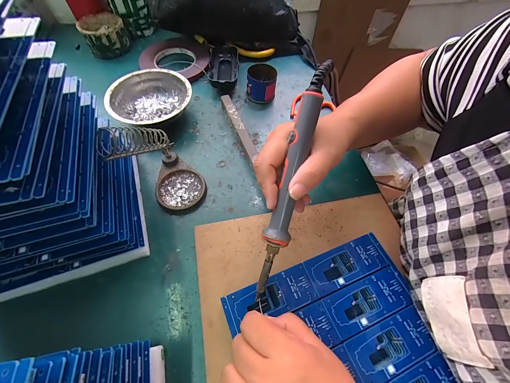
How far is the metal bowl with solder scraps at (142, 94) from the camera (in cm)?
37.7
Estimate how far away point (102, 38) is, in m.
0.431
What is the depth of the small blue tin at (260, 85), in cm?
41.2
